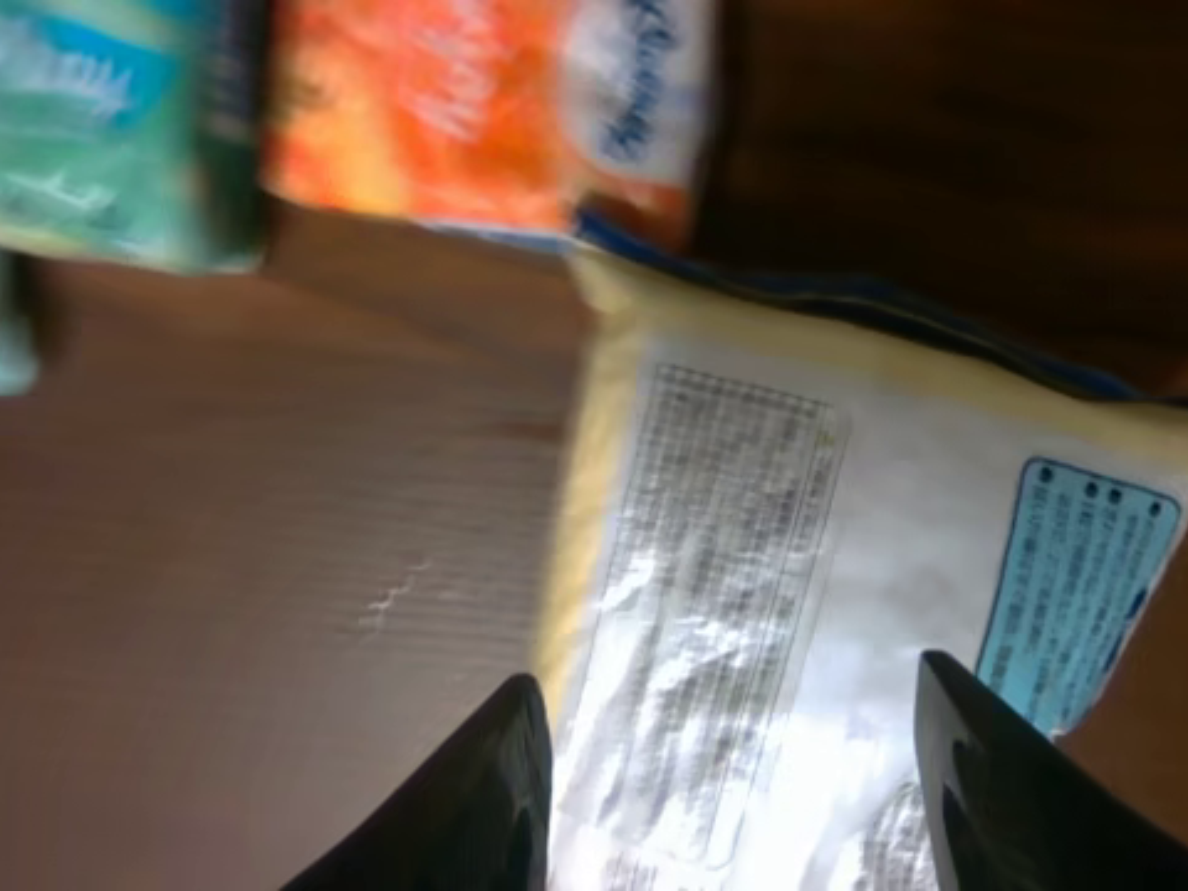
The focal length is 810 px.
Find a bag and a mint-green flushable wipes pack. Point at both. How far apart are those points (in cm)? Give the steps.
Bag: at (855, 503), depth ≈ 13.5 cm
Mint-green flushable wipes pack: at (90, 95), depth ≈ 13.4 cm
Offset in the image plane ≈ 14.6 cm
Depth offset = 13.5 - 13.4 = 0.1 cm
Total distance = √(offset in the image plane² + depth offset²) = √(14.6² + 0.1²) = 14.6 cm
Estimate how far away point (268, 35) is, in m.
0.150
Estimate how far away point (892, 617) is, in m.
0.137
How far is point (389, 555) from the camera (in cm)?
17.8
